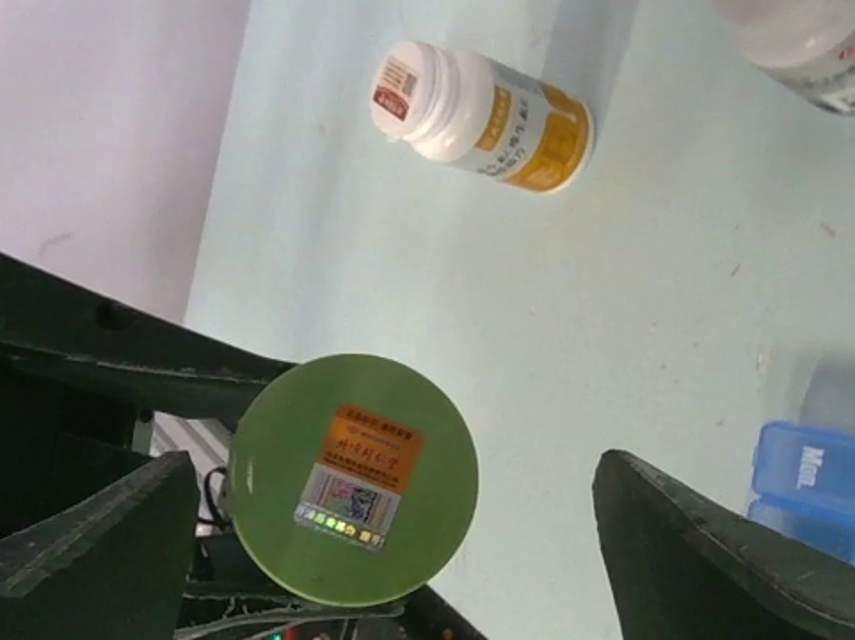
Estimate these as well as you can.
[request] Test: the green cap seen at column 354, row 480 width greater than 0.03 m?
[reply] Yes
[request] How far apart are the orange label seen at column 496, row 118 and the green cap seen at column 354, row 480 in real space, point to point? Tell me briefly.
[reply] About 0.231 m, straight-line.
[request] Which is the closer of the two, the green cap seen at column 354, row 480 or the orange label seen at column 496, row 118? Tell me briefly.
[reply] Looks like the green cap.
